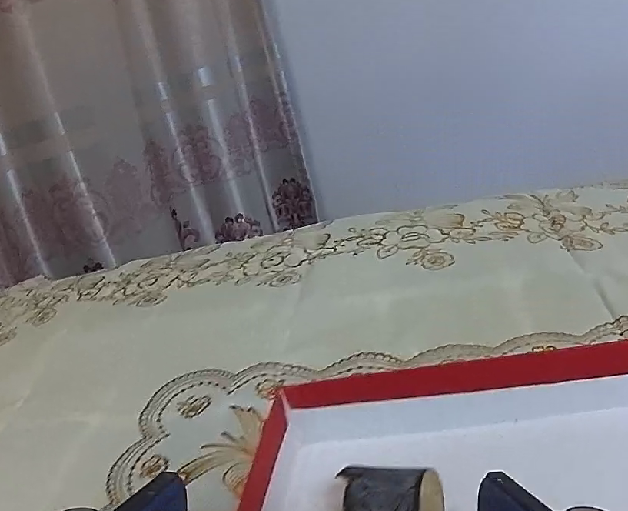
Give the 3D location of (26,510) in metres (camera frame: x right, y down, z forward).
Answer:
(-0.164, 0.136, 0.270)

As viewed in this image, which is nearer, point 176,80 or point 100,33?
point 100,33

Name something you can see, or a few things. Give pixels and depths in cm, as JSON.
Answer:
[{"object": "red box", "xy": [531, 363], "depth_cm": 24.9}]

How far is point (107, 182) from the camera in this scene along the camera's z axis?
0.92 metres

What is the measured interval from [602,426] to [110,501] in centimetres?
25.0

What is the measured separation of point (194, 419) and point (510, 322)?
0.20 m

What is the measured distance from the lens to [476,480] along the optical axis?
0.23 metres

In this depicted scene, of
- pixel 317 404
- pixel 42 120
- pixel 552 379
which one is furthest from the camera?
pixel 42 120

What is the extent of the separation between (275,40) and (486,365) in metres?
1.11

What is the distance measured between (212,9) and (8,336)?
87.7 cm

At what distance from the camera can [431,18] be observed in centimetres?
104.2

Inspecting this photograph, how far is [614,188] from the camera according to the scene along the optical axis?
1.715ft

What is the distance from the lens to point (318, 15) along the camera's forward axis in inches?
45.15

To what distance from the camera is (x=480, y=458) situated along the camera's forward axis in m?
0.24

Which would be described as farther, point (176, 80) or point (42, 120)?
point (176, 80)

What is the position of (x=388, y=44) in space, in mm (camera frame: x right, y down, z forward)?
(145, -431, 1107)

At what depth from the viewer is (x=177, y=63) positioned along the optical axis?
3.559 ft

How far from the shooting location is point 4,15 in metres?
0.75
